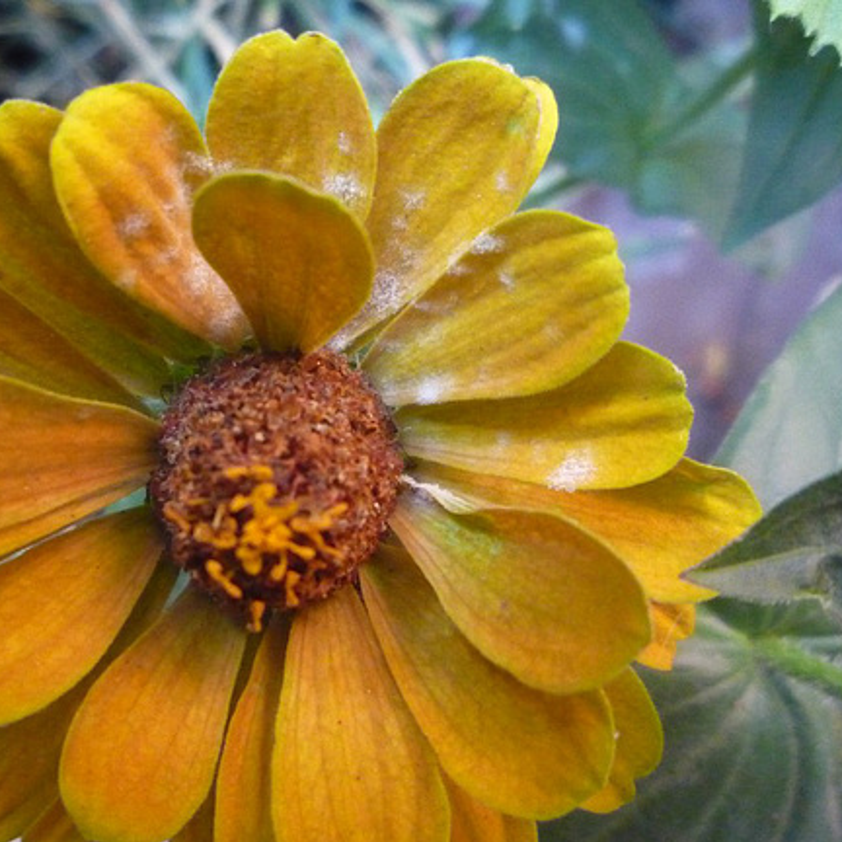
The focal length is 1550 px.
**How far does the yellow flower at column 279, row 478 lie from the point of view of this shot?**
9.9 cm.

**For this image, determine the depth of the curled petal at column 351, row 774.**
9.7 cm.

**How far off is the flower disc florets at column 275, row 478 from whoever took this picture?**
9.9 cm.

